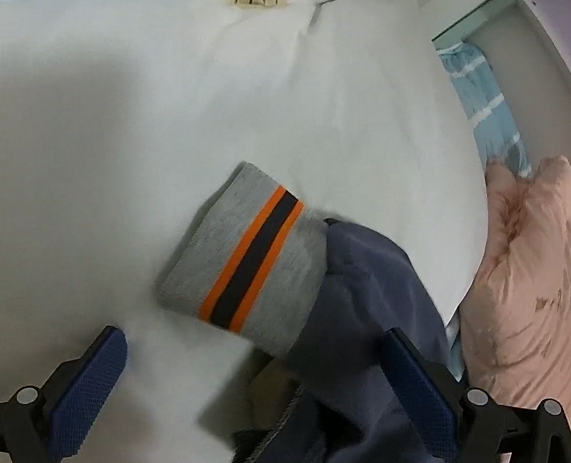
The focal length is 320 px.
how far away is the spot at pixel (x=280, y=33) from the camera in this shot
Answer in cm. No need to be exact. approx. 16cm
I want to know how far the spot at pixel (x=75, y=25) is from the camera. Answer in cm. No need to be exact. approx. 8cm
The spot at pixel (x=245, y=398) or the spot at pixel (x=281, y=162): which one is farther away from the camera? the spot at pixel (x=281, y=162)
Is the spot at pixel (x=325, y=249) less than 20cm from the camera? Yes or no? yes
Tell me the distance from the viewpoint to the spot at pixel (x=280, y=88). Answer in cm. No need to be exact. approx. 16cm
Need depth of the spot at pixel (x=352, y=92) from the camera. Answer in cm. No need to be exact. approx. 19cm
